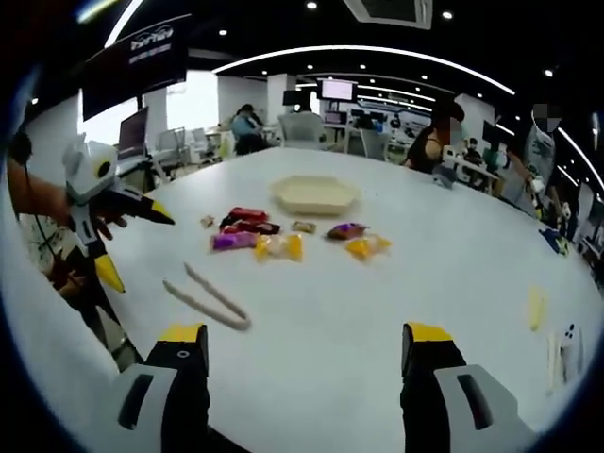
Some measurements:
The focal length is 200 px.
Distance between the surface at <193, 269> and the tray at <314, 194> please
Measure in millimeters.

338

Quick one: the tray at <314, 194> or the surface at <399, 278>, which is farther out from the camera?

tray at <314, 194>

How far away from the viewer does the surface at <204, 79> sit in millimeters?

3602

